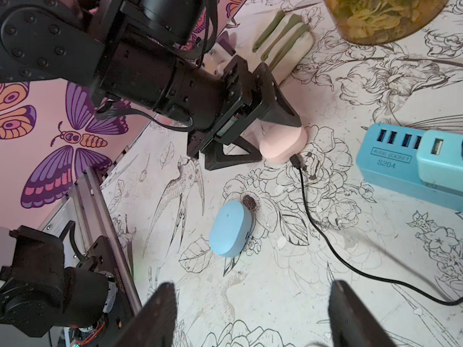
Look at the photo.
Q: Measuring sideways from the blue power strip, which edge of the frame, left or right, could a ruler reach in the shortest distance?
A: Right.
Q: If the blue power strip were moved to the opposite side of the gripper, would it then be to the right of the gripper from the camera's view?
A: No.
